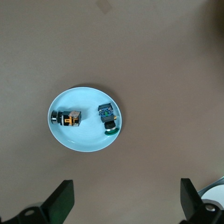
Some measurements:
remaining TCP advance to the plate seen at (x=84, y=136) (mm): 338
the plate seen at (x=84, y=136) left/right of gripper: left
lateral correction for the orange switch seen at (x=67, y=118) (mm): 168 left
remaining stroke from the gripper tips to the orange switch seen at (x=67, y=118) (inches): 11
